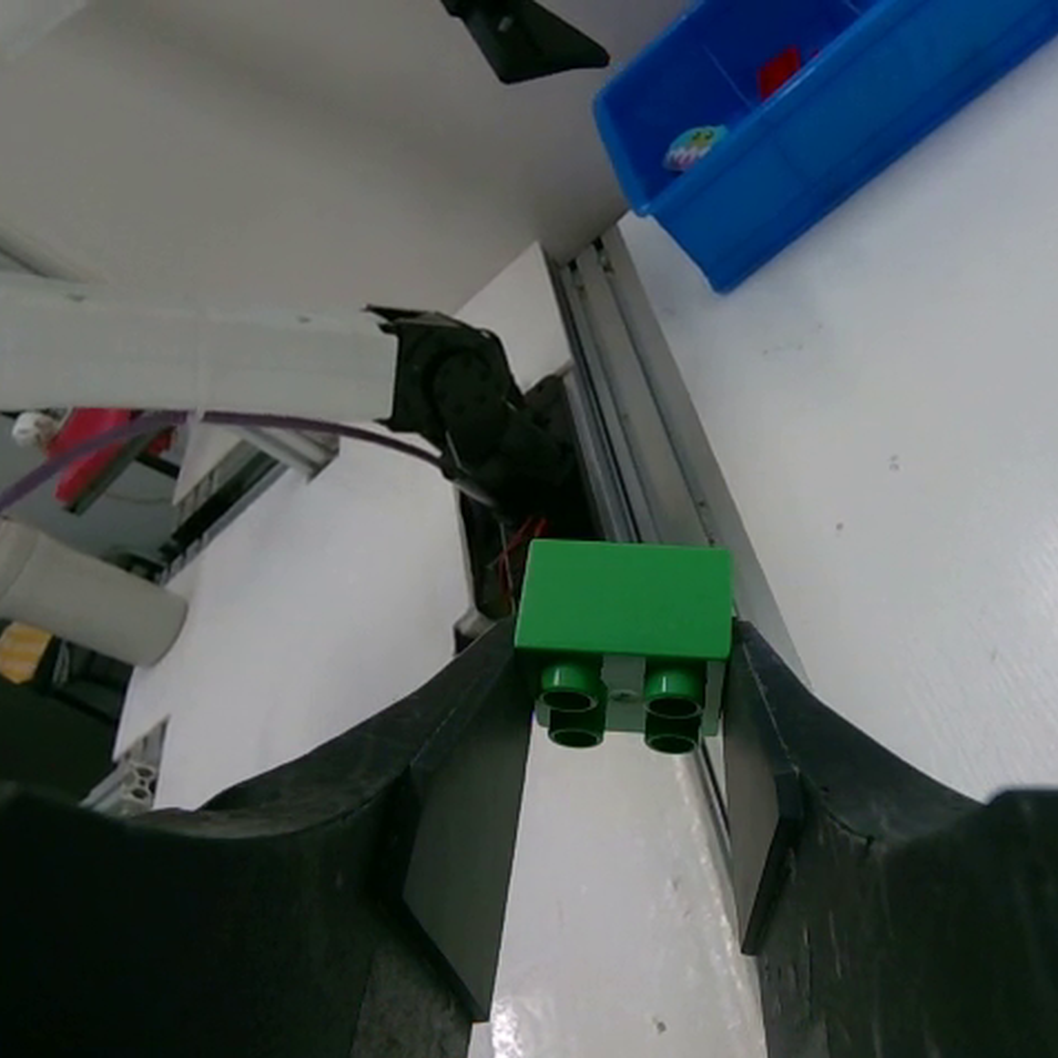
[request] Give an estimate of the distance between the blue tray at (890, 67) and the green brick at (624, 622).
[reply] approximately 47.4 cm
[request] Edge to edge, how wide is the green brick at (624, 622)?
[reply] approximately 3.1 cm
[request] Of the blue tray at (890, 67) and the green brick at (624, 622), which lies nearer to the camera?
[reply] the green brick
